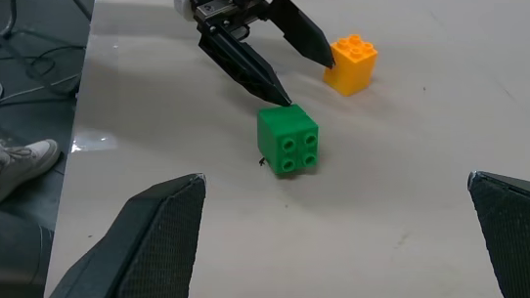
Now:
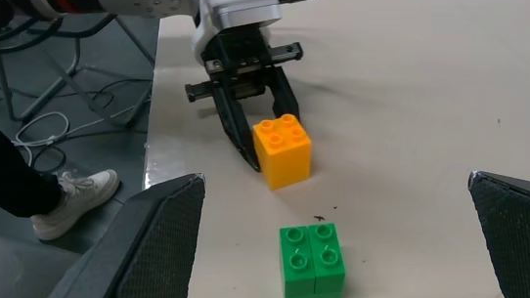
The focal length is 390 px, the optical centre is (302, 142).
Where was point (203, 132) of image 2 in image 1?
[144, 86]
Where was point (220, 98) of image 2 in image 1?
moved
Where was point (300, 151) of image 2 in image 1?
moved
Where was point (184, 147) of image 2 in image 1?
[123, 99]
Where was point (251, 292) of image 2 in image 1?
hidden
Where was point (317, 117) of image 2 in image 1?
hidden
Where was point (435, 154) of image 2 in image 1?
[366, 114]
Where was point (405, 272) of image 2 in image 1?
[329, 214]
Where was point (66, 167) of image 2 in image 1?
out of view
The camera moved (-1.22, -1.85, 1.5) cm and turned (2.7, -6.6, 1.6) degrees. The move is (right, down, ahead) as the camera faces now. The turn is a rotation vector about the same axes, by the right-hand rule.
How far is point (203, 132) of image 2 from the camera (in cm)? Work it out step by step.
In image 1: (144, 86)
Lens distortion: small
With the camera's turn undone = (144, 86) rotated by (-2.7, 6.6, -1.6) degrees = (194, 110)
Shift in y = 110 - 132 = -22 px
Pixels from centre = 110 - 142 = -32 px
Depth = (focal length * move down - pixels from centre * move ahead) / shift = (390 * (-1.85) - (-32) * 1.5) / (-22) = (-721.5 - (-48)) / (-22) = -673.5 / (-22) = 30.6 cm
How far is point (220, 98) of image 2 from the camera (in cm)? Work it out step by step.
In image 1: it moved, so can't triangulate
Depth ≈ 28.0 cm
